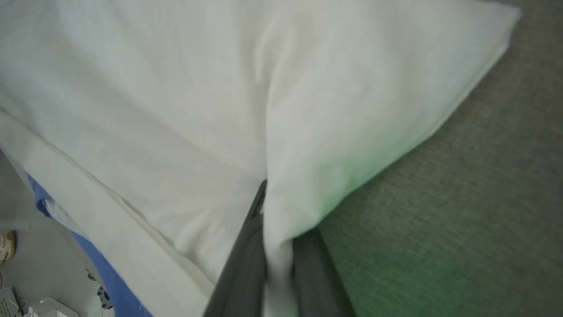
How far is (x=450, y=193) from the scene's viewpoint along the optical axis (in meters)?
0.077

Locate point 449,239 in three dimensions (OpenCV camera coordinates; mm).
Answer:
(61, 30, 76)

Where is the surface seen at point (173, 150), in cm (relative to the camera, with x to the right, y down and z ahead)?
(-8.4, -0.6, 17.1)

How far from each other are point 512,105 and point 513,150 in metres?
0.015

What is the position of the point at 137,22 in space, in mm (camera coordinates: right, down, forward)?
(-117, -111, 173)

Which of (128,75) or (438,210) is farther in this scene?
(128,75)

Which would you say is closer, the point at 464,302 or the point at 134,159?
the point at 464,302

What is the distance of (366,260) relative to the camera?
0.282 ft

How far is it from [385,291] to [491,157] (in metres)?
0.063

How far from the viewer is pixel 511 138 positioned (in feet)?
0.226

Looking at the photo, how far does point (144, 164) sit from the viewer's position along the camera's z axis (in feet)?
0.591

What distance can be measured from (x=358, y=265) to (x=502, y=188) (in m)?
0.057

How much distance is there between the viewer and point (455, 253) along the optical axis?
0.075 m

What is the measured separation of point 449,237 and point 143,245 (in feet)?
0.666

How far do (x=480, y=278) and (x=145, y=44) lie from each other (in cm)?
24.5

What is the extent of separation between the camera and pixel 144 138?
7.12 inches

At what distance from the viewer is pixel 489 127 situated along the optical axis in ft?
0.237

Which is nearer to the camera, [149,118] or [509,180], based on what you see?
[509,180]

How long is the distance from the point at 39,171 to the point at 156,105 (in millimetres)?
165

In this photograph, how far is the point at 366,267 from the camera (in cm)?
8.6

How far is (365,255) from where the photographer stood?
0.086 meters
